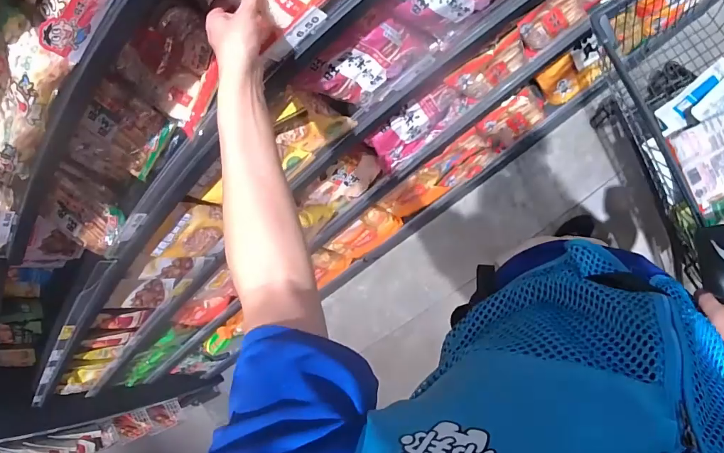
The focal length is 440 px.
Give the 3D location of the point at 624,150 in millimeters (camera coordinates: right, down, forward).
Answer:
(831, -228, 1188)

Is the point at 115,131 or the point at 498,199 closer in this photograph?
the point at 115,131

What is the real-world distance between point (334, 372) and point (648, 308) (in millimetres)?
245

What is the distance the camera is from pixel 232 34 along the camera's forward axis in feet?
1.355

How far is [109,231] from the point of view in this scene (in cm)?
71.3

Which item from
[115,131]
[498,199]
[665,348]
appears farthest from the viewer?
[498,199]

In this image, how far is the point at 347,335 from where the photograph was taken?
5.637 feet

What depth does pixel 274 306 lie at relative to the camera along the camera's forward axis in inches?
14.70

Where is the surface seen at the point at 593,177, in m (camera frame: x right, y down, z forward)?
(0.735, -0.144, 1.241)

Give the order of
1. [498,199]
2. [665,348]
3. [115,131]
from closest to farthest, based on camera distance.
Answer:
[665,348] → [115,131] → [498,199]

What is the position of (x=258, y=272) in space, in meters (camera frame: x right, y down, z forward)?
(-0.095, 0.043, 0.389)

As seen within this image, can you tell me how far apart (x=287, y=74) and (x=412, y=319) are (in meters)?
1.062

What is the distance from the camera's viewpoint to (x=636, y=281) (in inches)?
14.65

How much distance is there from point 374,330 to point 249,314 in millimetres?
1401

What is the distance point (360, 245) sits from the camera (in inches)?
56.49

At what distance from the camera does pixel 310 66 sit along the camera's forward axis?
0.611 m

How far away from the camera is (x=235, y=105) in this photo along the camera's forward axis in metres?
0.409

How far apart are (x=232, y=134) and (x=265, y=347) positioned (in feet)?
0.694

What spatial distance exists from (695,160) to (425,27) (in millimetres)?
557

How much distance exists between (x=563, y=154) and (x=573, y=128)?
0.315ft

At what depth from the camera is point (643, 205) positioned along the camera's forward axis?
1151mm
